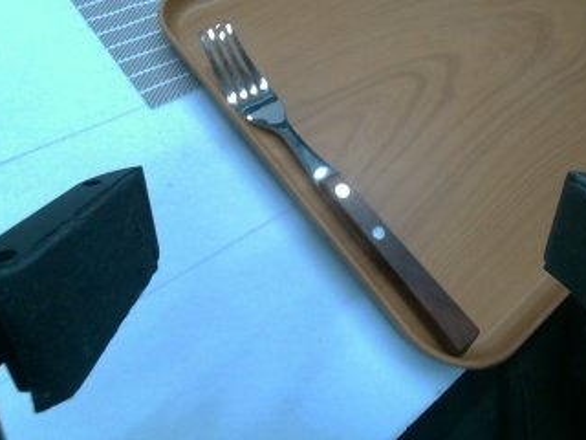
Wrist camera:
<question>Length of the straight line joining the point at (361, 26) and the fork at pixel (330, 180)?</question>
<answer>12.3 cm</answer>
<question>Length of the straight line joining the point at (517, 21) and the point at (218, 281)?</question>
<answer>27.6 cm</answer>
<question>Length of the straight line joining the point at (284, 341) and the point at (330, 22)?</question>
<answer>19.9 cm</answer>
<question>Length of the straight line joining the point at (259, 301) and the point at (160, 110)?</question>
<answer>11.6 cm</answer>
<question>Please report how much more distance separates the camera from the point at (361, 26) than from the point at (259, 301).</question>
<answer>7.9 cm</answer>
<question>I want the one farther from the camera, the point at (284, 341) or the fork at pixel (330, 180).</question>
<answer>the fork at pixel (330, 180)</answer>
